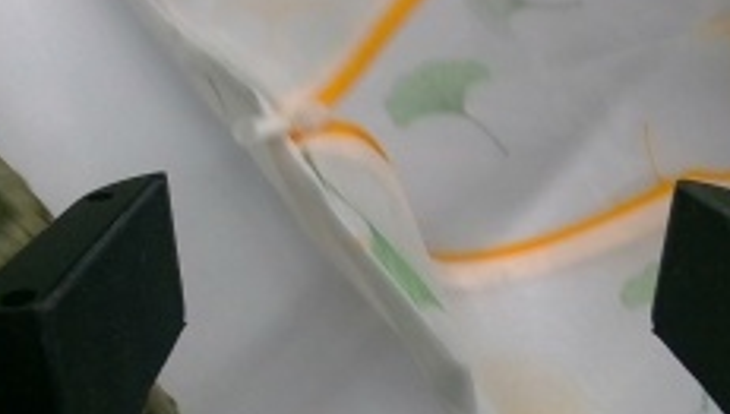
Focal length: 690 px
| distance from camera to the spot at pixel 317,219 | 19.1 cm |
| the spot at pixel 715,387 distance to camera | 9.1 cm |
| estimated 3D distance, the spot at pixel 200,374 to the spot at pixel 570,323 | 13.3 cm |
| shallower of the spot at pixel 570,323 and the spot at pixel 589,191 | the spot at pixel 570,323 |
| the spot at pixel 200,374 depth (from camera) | 23.0 cm |
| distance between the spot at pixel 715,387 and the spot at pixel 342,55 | 25.7 cm |
